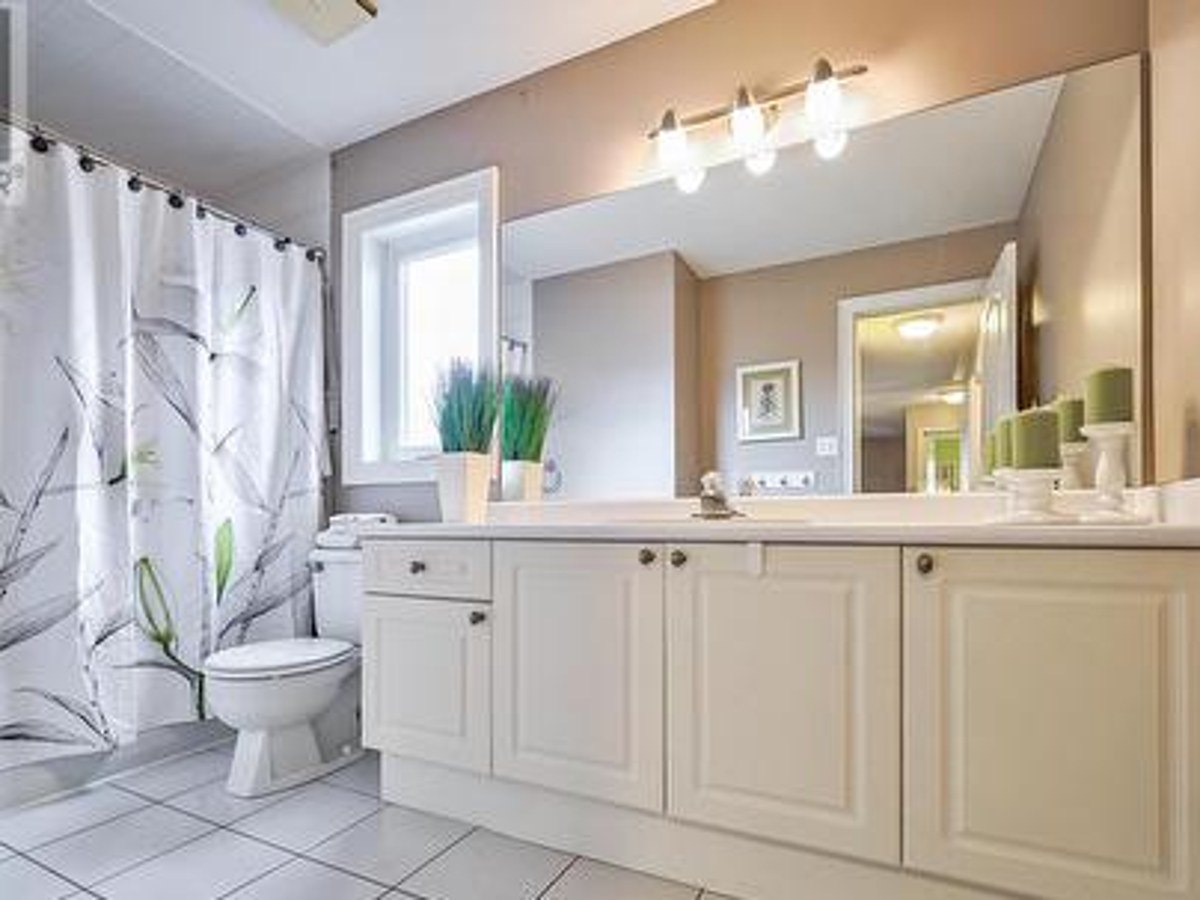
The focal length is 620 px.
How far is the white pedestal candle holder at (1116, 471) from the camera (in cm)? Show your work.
Edge pixels: (1113, 421), (1119, 522)
Actual size: about 19.7 cm
Size in pixels = sqrt((1119 - 1113)^2 + (522 - 421)^2) = 101 px
Depth = focal length * actual size / size in pixels = 620 * 19.7 / 101 = 120.9 cm
